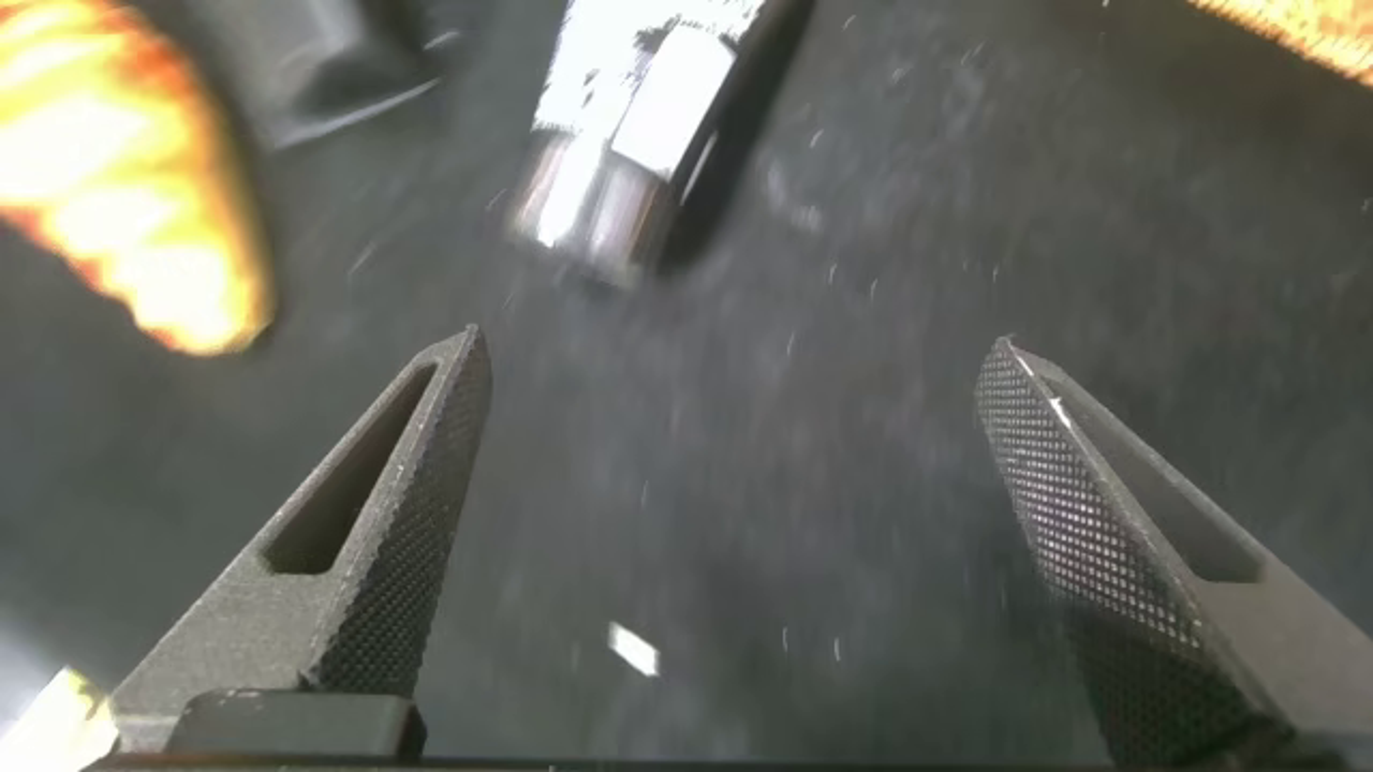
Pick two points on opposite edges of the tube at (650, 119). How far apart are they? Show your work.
True size ≈ 5.2 cm
Opposite edges: (549, 66), (709, 150)
Size in pixels = √((709 − 549)² + (150 − 66)²) = 181 px
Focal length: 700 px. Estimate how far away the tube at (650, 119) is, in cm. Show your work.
Distance from the camera = focal length × true size / size in pixels = 700 × 5.2 / 181 = 20.1 cm
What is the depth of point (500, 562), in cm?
27.0
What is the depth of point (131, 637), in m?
0.324
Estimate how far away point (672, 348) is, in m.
0.241
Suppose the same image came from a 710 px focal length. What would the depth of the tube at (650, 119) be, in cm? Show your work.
Distance from the camera = focal length × true size / size in pixels = 710 × 5.2 / 181 = 20.4 cm
